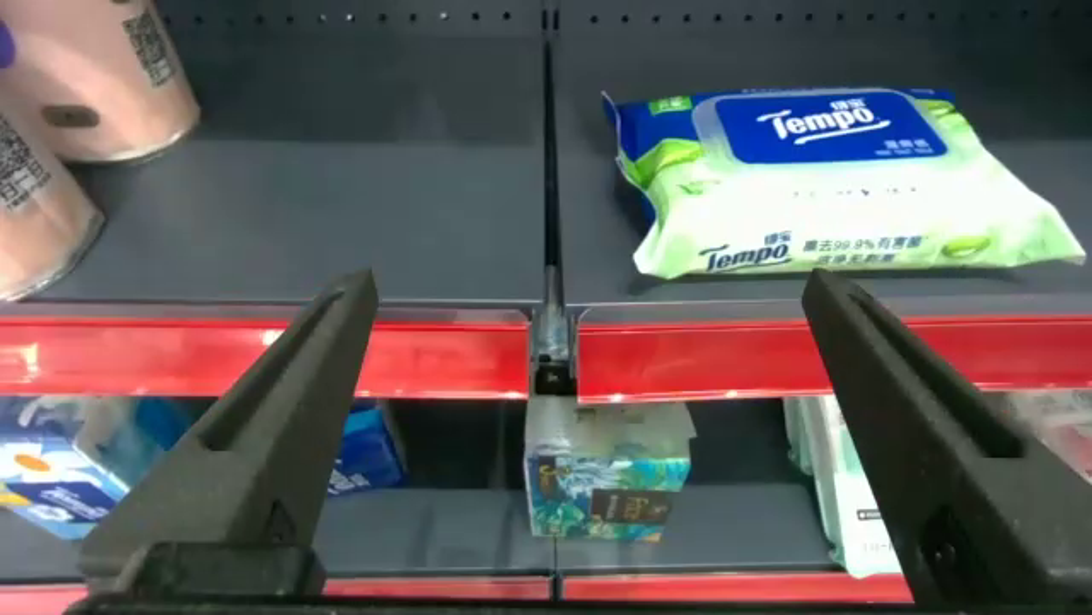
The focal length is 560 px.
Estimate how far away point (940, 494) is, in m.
0.078
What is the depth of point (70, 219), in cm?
25.4
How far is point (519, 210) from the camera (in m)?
0.311
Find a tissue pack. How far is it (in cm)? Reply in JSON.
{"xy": [840, 178], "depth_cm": 25.5}
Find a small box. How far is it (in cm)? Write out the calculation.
Position in the image: (608, 451)
Opposite edges: (524, 465), (687, 474)
Size in the image = √((687 - 524)² + (474 - 465)²) = 163 px
True size ≈ 13.9 cm
Depth = focal length × true size / size in the image = 560 × 13.9 / 163 = 47.8 cm
